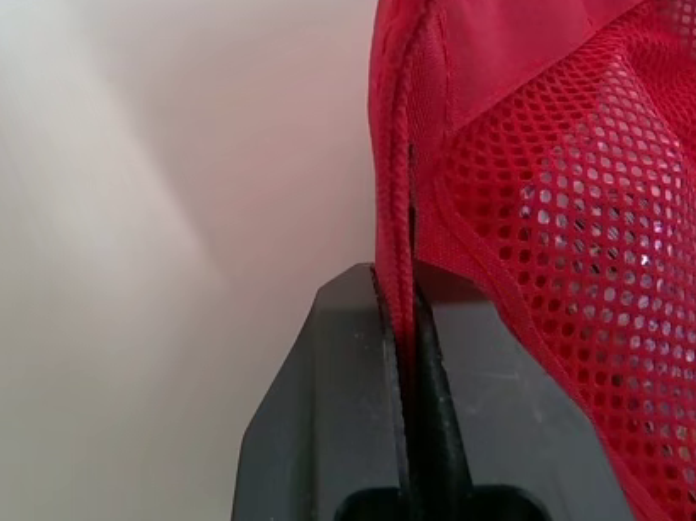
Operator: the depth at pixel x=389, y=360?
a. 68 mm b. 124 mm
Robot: a.
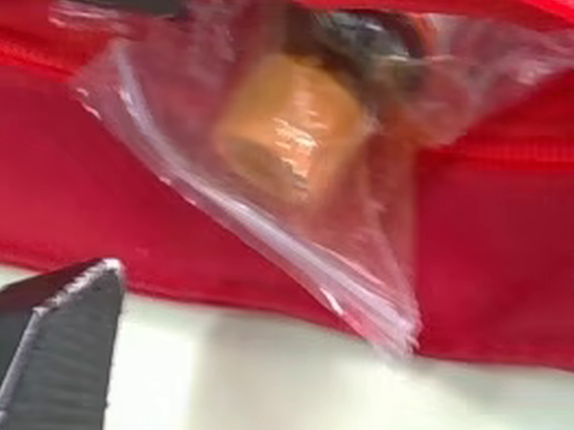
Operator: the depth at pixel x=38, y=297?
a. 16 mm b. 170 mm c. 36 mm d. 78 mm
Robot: d.
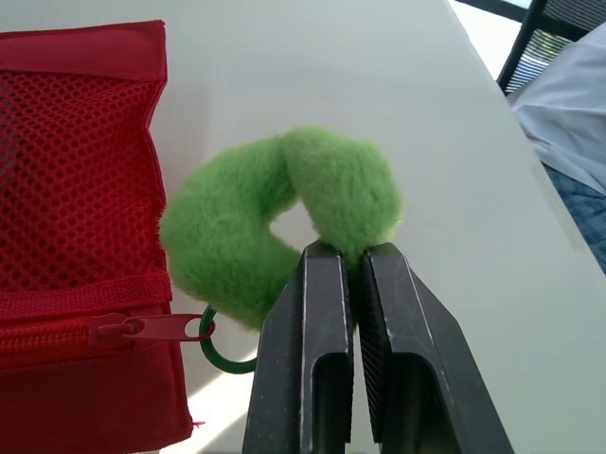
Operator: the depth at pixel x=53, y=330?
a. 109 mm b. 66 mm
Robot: a.
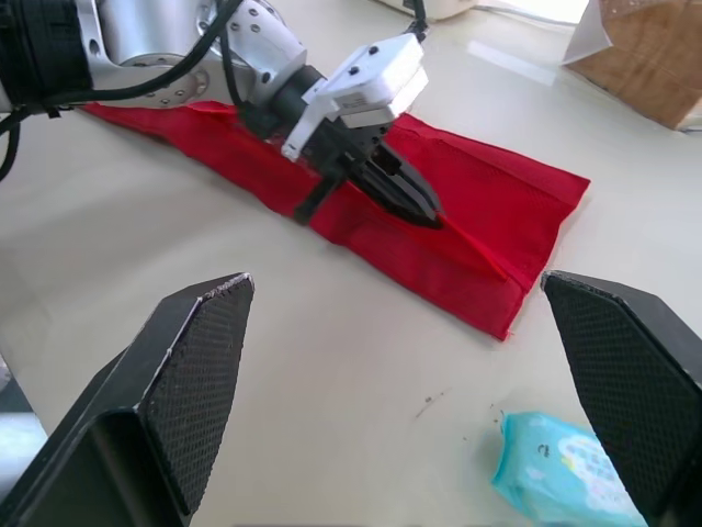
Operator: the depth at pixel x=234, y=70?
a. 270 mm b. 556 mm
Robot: a.
